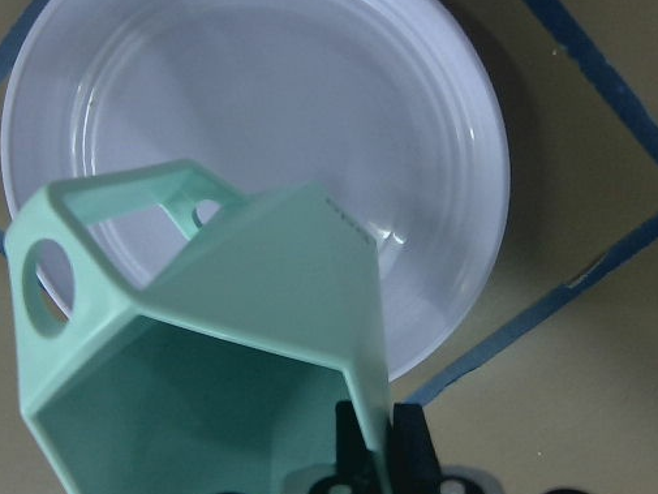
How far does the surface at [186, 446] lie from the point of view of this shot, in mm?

172 mm

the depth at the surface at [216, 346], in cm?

20.1 cm

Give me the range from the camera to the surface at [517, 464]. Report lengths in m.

0.310 m

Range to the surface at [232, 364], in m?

0.201 m

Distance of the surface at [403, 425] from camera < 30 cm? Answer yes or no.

yes

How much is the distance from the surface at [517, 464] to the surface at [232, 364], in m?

0.183 m

